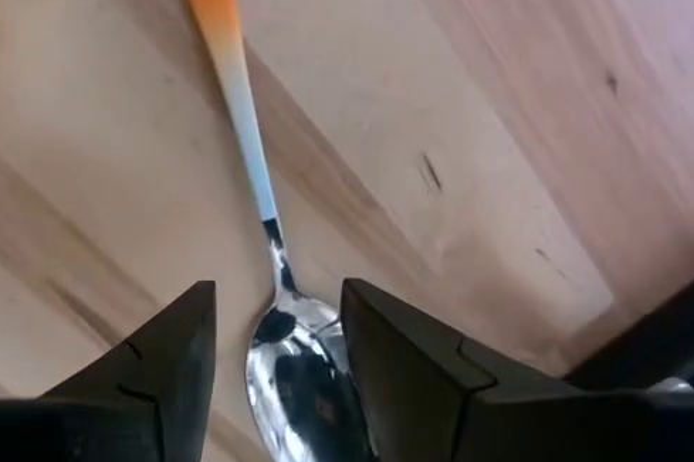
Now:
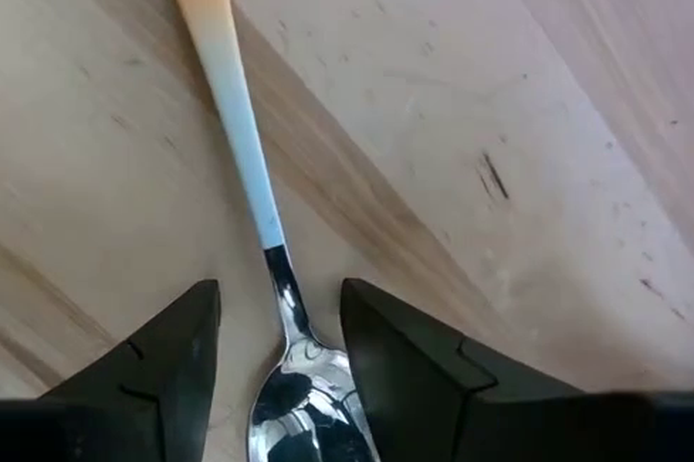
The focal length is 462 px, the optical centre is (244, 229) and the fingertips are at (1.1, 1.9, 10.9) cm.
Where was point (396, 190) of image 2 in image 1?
[360, 179]
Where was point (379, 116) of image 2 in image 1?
[347, 126]
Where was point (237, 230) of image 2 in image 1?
[242, 209]
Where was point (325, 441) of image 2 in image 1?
[309, 365]
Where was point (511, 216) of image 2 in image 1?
[443, 200]
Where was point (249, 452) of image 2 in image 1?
[246, 375]
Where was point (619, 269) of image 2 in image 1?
[520, 241]
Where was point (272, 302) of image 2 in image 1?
[266, 264]
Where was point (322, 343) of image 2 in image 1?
[304, 294]
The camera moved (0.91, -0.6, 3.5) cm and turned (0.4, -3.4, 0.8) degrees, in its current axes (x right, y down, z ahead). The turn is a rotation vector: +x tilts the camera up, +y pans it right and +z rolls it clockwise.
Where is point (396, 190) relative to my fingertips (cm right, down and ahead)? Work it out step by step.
In image 1: (360, 179)
Lens distortion: small
Corrected for the turn = (360, 179) rotated by (-0.4, 3.4, -0.8) degrees = (389, 180)
Shift in y = 180 - 190 = -10 px
Pixels from centre = 180 - 229 = -49 px
Depth = (focal length * move down - pixels from centre * move ahead) / shift = (462 * (-0.6) - (-49) * 3.5) / (-10) = (-277.2 - (-171.5)) / (-10) = -105.7 / (-10) = 10.6 cm
Right of the camera = (x - centre x) * depth / focal length = (396 - 244) * 10.6 / 462 = 3.5 cm
Down from the camera = (y - centre y) * depth / focal length = (190 - 229) * 10.6 / 462 = -0.9 cm
Offset = (right, down, depth) - fingertips = (3.5, -0.9, 10.6) - (1.1, 1.9, 10.9) = (2.4, -2.8, -0.3) cm
Between the fingers? no
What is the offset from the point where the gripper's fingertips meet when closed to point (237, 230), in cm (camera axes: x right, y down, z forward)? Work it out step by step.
In image 1: (242, 209)
Lens distortion: small
Corrected for the turn = (242, 209) rotated by (-0.4, 3.4, -0.8) degrees = (269, 212)
Shift in x = 269 - 237 = 32 px
Pixels from centre = 269 - 244 = 25 px
Depth = (focal length * move right - pixels from centre * move ahead) / shift = (462 * 0.91 - 25 * 3.5) / 32 = (420.42 - 87.5) / 32 = 332.92 / 32 = 10.4 cm
Right of the camera = (x - centre x) * depth / focal length = (237 - 244) * 10.4 / 462 = -0.2 cm
Down from the camera = (y - centre y) * depth / focal length = (230 - 229) * 10.4 / 462 = 0.0 cm
Offset = (right, down, depth) - fingertips = (-0.2, 0.0, 10.4) - (1.1, 1.9, 10.9) = (-1.3, -1.9, -0.5) cm
Between the fingers? no
